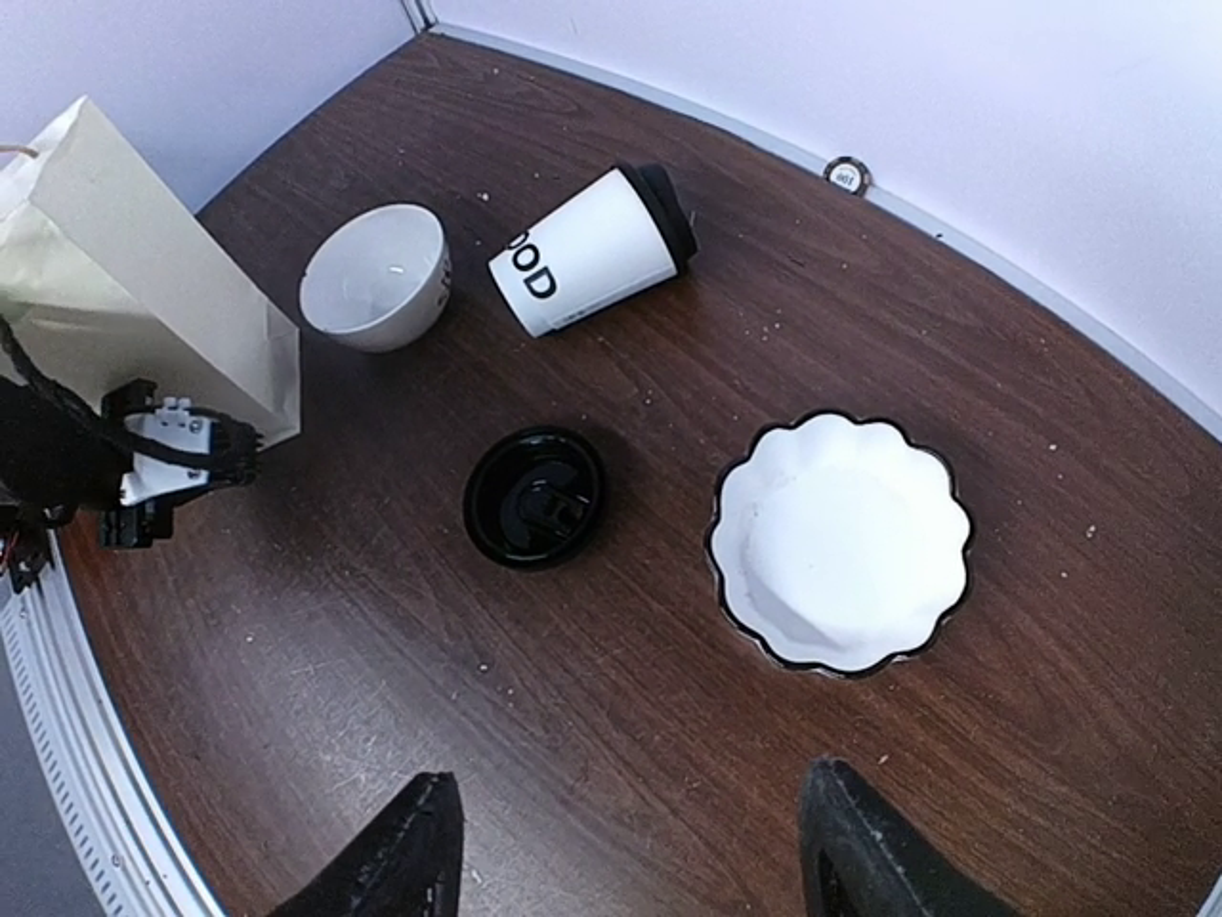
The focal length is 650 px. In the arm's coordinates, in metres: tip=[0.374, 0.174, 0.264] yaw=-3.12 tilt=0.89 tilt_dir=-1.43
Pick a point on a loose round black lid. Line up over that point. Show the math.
Loose round black lid: at (535, 497)
Going straight down, the gripper lands at: (703, 766)
Gap right in the image ≈ -0.093 m
Gap up in the image ≈ 0.158 m
Image right, in the arm's axes = (cos(yaw), sin(yaw)) = (cos(-3.12), sin(-3.12)) = (-1.000, -0.022)
Image up, in the arm's axes = (-sin(yaw), cos(yaw)) = (0.022, -1.000)
Move = gap right × image right + gap up × image up = -0.093 × (-1.000, -0.022) + 0.158 × (0.022, -1.000) = (0.096, -0.156) m
New position = tip + move = (0.374, 0.174) + (0.096, -0.156) = (0.470, 0.018) m
Distance to move = √(0.096² + (-0.156)²) = 0.183 m
Lined up already (within 0.02 m)? 0.183 ≥ 0.02, so no
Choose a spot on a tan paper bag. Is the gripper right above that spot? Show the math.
Tan paper bag: at (144, 268)
Going straight down, the gripper lands at: (703, 766)
Gap right in the image ≈ -0.294 m
Gap up in the image ≈ 0.241 m
Image right, in the arm's axes = (cos(yaw), sin(yaw)) = (cos(-3.12), sin(-3.12)) = (-1.000, -0.022)
Image up, in the arm's axes = (-sin(yaw), cos(yaw)) = (0.022, -1.000)
Move = gap right × image right + gap up × image up = -0.294 × (-1.000, -0.022) + 0.241 × (0.022, -1.000) = (0.299, -0.235) m
New position = tip + move = (0.374, 0.174) + (0.299, -0.235) = (0.673, -0.061) m
Distance to move = √(0.299² + (-0.235)²) = 0.380 m
Lined up (within 0.02 m)? 0.380 ≥ 0.02, so no
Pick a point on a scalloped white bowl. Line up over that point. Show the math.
Scalloped white bowl: at (841, 541)
Going straight down, the gripper lands at: (703, 766)
Gap right in the image ≈ 0.083 m
Gap up in the image ≈ 0.116 m
Image right, in the arm's axes = (cos(yaw), sin(yaw)) = (cos(-3.12), sin(-3.12)) = (-1.000, -0.022)
Image up, in the arm's axes = (-sin(yaw), cos(yaw)) = (0.022, -1.000)
Move = gap right × image right + gap up × image up = 0.083 × (-1.000, -0.022) + 0.116 × (0.022, -1.000) = (-0.080, -0.118) m
New position = tip + move = (0.374, 0.174) + (-0.080, -0.118) = (0.294, 0.056) m
Distance to move = √((-0.080)² + (-0.118)²) = 0.143 m
Lined up already (within 0.02 m)? 0.143 ≥ 0.02, so no
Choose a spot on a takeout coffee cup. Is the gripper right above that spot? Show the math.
Takeout coffee cup: at (589, 251)
Going straight down, the gripper lands at: (703, 766)
Gap right in the image ≈ -0.048 m
Gap up in the image ≈ 0.289 m
Image right, in the arm's axes = (cos(yaw), sin(yaw)) = (cos(-3.12), sin(-3.12)) = (-1.000, -0.022)
Image up, in the arm's axes = (-sin(yaw), cos(yaw)) = (0.022, -1.000)
Move = gap right × image right + gap up × image up = -0.048 × (-1.000, -0.022) + 0.289 × (0.022, -1.000) = (0.054, -0.288) m
New position = tip + move = (0.374, 0.174) + (0.054, -0.288) = (0.428, -0.114) m
Distance to move = √(0.054² + (-0.288)²) = 0.293 m
Lined up (within 0.02 m)? 0.293 ≥ 0.02, so no
